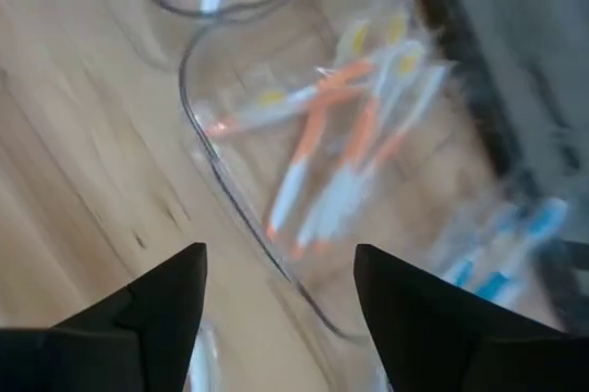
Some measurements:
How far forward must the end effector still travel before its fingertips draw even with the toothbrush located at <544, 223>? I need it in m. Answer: 0.124m
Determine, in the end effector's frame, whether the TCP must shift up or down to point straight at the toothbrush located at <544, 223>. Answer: down
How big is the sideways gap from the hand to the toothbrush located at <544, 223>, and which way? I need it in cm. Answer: 19.3cm to the right
